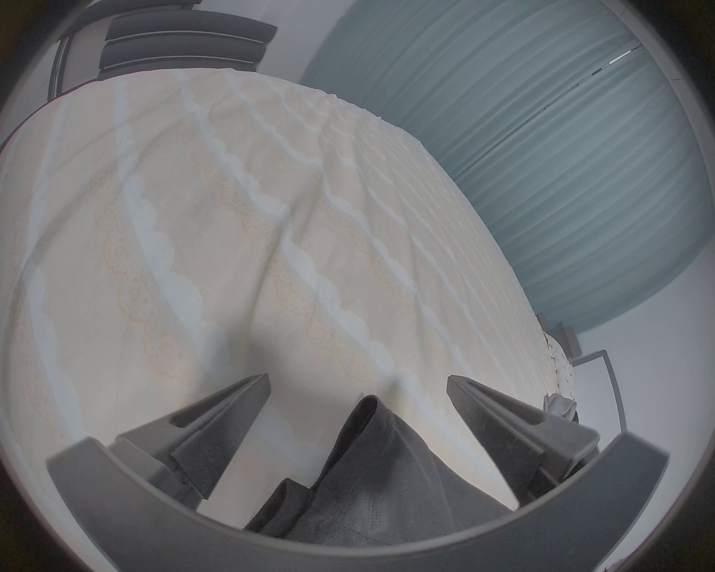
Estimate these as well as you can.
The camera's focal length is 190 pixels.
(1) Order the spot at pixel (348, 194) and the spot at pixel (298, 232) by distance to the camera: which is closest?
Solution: the spot at pixel (298, 232)
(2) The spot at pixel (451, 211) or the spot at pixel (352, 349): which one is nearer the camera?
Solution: the spot at pixel (352, 349)
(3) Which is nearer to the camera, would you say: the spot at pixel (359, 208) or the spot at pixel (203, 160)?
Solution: the spot at pixel (203, 160)
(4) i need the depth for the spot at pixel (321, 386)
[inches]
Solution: 3.8 inches
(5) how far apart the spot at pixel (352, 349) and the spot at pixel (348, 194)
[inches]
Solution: 5.9 inches
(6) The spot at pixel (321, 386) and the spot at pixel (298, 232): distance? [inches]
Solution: 3.9 inches
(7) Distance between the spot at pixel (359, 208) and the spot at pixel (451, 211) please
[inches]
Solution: 15.0 inches
